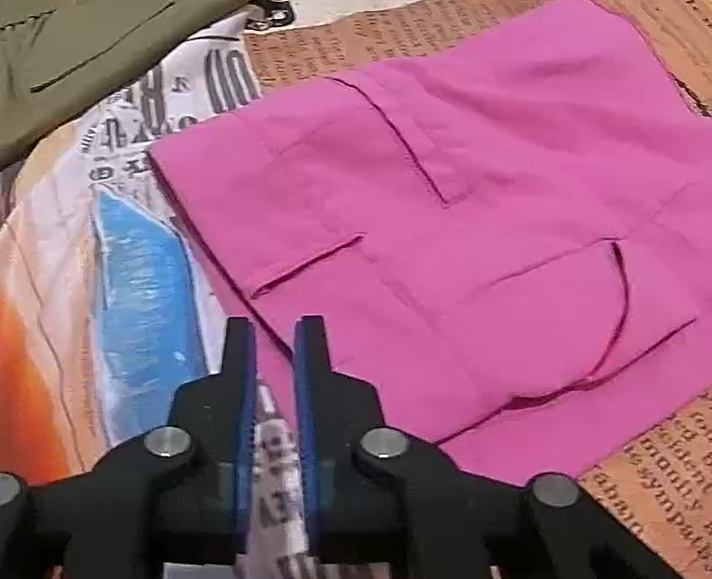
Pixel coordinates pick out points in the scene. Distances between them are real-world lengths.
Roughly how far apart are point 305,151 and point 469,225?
78 mm

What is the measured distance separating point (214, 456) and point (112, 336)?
0.508ft

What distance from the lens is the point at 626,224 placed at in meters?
0.238

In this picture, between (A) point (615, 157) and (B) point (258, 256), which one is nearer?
(B) point (258, 256)

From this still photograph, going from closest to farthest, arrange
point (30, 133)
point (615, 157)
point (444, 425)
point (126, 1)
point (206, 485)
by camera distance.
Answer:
point (206, 485) < point (444, 425) < point (615, 157) < point (30, 133) < point (126, 1)

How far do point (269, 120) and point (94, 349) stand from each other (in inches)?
5.05

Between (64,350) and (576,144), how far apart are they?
0.889 feet

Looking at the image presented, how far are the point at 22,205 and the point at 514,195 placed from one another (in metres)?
0.250

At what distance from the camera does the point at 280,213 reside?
8.70 inches

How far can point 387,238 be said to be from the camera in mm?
219

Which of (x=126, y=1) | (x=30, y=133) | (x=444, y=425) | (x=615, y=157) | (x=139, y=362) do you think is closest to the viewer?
(x=444, y=425)

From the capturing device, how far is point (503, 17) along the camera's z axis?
1.206 ft

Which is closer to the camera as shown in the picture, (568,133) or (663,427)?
(663,427)

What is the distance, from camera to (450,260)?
214mm

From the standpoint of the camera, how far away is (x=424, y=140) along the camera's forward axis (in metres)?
0.250

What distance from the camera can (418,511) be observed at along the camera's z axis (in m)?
0.070

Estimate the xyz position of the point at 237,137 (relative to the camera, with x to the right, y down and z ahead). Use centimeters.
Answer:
(-5.2, -6.7, 23.6)

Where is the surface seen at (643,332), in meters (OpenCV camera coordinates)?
(0.114, 0.021, 0.198)

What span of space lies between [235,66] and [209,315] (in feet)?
0.637

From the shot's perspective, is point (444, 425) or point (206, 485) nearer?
point (206, 485)

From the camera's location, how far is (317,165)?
236 millimetres

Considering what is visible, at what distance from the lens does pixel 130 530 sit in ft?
0.204

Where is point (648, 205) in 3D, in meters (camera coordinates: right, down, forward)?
(0.146, -0.035, 0.246)
